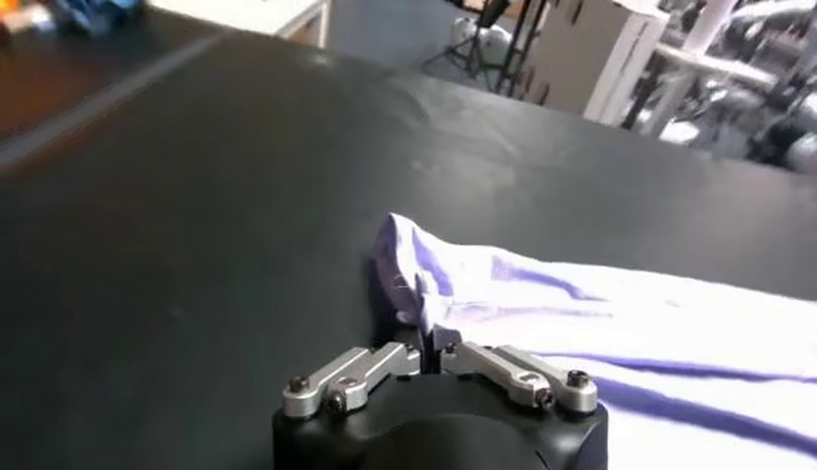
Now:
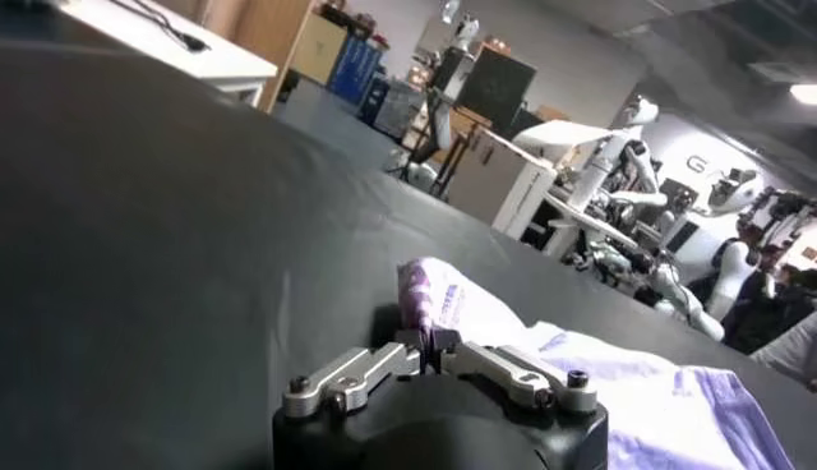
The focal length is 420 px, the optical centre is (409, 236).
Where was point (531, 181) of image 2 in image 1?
[637, 35]
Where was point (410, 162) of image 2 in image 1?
[479, 29]
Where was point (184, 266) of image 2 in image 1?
[381, 288]
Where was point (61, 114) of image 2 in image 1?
[218, 147]
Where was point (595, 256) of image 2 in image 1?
[713, 98]
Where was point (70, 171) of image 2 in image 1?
[258, 214]
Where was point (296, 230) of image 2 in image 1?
[443, 209]
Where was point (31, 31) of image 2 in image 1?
[147, 49]
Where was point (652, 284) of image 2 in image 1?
[791, 121]
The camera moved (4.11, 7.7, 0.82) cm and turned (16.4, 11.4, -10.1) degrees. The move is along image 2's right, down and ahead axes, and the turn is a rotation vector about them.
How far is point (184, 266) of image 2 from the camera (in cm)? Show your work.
In image 1: (381, 288)
Lens distortion: small
Corrected for the turn = (381, 288) rotated by (-16.4, -11.4, 10.1) degrees = (267, 408)
Parallax in y = 408 − 266 = 142 px
Pixels from centre = 408 − 236 = 172 px
Depth = (focal length × move down − pixels from centre × move ahead) ÷ parallax = (420 × 7.7 − 172 × 0.82) ÷ 142 = (3234 − 141.04) ÷ 142 = 3092.96 ÷ 142 = 21.8 cm
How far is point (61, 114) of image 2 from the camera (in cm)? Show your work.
In image 1: (218, 147)
Lens distortion: small
Corrected for the turn = (218, 147) rotated by (-16.4, -11.4, 10.1) degrees = (124, 223)
Parallax in y = 223 − 114 = 109 px
Pixels from centre = 223 − 236 = -13 px
Depth = (focal length × move down − pixels from centre × move ahead) ÷ parallax = (420 × 7.7 − (-13) × 0.82) ÷ 109 = (3234 − (-10.66)) ÷ 109 = 3244.66 ÷ 109 = 29.8 cm
